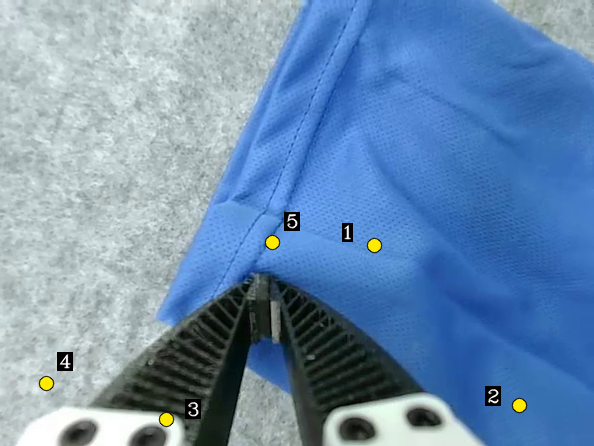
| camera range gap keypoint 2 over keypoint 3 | 6.7 cm |
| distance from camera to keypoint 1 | 13.4 cm |
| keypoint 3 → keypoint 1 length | 8.2 cm |
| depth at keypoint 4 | 14.4 cm |
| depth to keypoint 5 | 13.2 cm |
